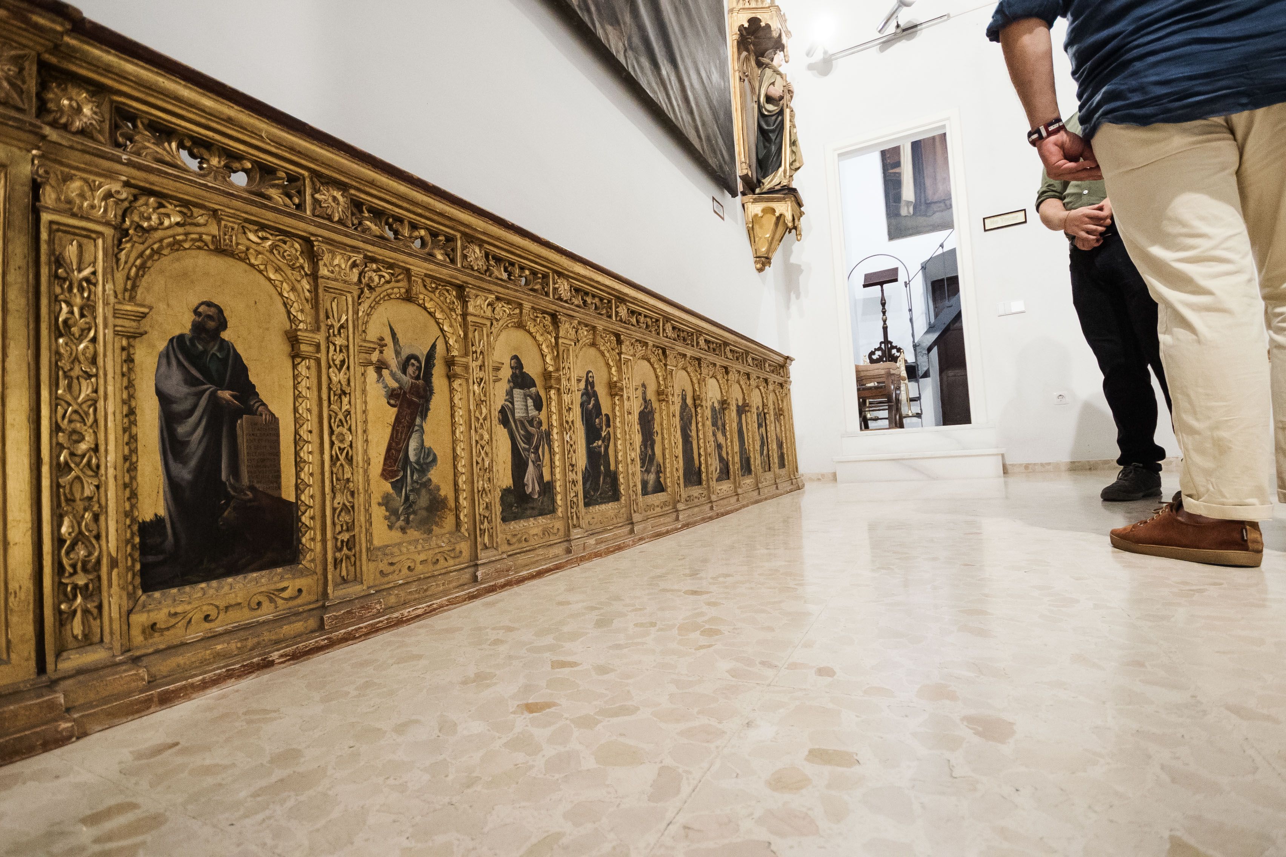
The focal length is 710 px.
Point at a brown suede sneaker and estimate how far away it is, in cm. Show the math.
Location: (1194, 538)
Opposite edges: (1112, 531), (1263, 546)
Apparent span = sqrt((1263 - 1112)**2 + (546 - 531)**2) = 152 px
True span ~ 31.3 cm
Distance from the camera = focal length * true span / apparent span = 710 * 31.3 / 152 = 146.2 cm
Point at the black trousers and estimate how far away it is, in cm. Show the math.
Location: (1120, 344)
Opposite edges: (1100, 244), (1149, 468)
Apparent span = sqrt((1149 - 1100)**2 + (468 - 244)**2) = 229 px
True span ~ 78.6 cm
Distance from the camera = focal length * true span / apparent span = 710 * 78.6 / 229 = 243.7 cm
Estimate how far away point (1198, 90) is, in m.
1.27
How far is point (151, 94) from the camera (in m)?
1.13
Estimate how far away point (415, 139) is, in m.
1.79
